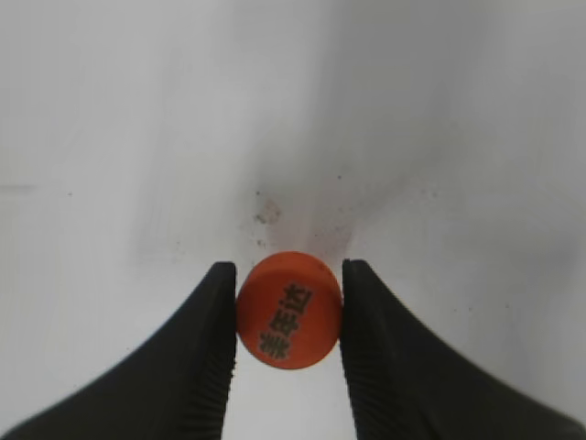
Can you measure pixel (554, 145) to the cap at (290, 311)? Answer in inches. No need to be exact. Say it as you would aloud.
Answer:
four inches
Farther one, pixel (212, 85) or the cap at (290, 311)?
Answer:
pixel (212, 85)
Pixel (224, 356) — depth? Answer in inches. No need to be exact. Say it as you would aloud.
Answer:
four inches
Which one's further back, pixel (64, 151) or pixel (391, 347)?
Answer:
pixel (64, 151)
Pixel (64, 151) to pixel (391, 347), how far? Answer in inches. No need to be exact. Say it as you would aloud.
Answer:
five inches
What is the distance between pixel (224, 356) and pixel (212, 85), measured point to point? Answer in inches. No need to be exact. Say it as you would aloud.
Answer:
three inches
How far does pixel (241, 352) lie from the point of view of this shot? Answer in inches. No need to be exact. Say it as you would aloud.
Answer:
six inches
Please report the distance between the lens and pixel (554, 145). Answer in inches. No need to be exact. Say it as you would aloud.
Answer:
five inches
